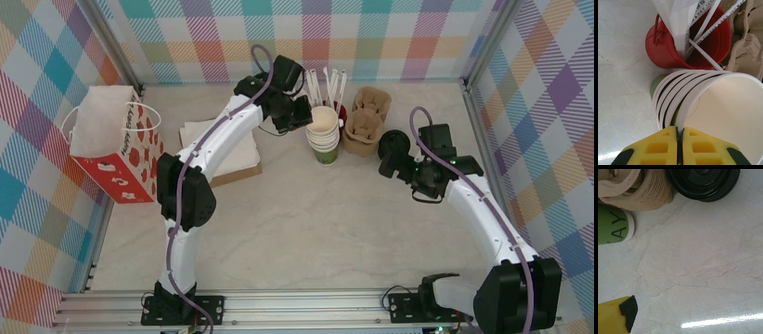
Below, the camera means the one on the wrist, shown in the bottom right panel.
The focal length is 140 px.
Prompt: my fingertips and the carriers @ (637,189), less than 10 centimetres apart? Yes or no?
Response: No.

